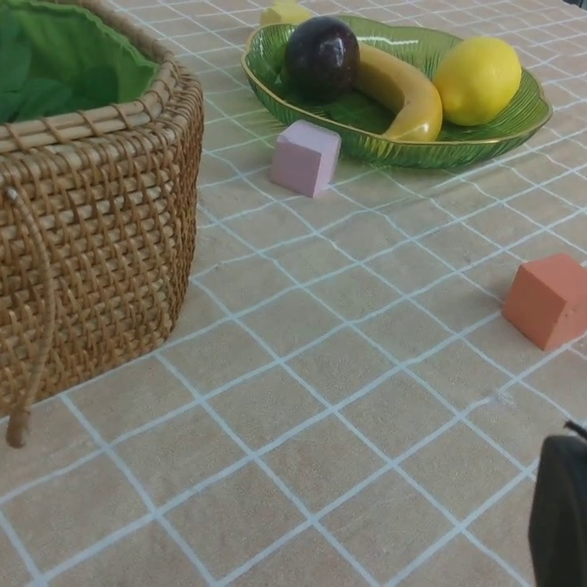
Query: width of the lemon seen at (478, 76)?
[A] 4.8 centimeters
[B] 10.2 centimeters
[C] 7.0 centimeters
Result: C
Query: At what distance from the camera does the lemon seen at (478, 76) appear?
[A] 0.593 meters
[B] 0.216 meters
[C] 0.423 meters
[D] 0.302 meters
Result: A
